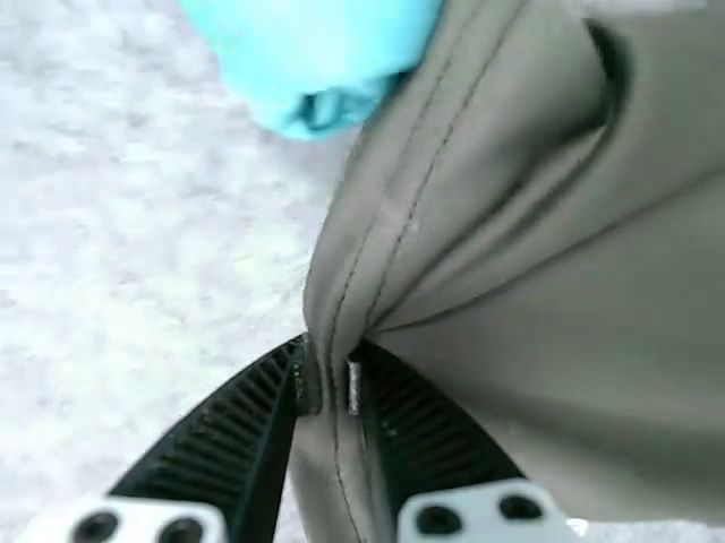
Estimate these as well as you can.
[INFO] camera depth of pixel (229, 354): 15 centimeters
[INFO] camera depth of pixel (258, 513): 9 centimeters
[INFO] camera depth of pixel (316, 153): 13 centimeters
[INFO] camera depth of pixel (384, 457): 9 centimeters
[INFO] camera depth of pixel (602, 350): 14 centimeters
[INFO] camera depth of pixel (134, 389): 16 centimeters
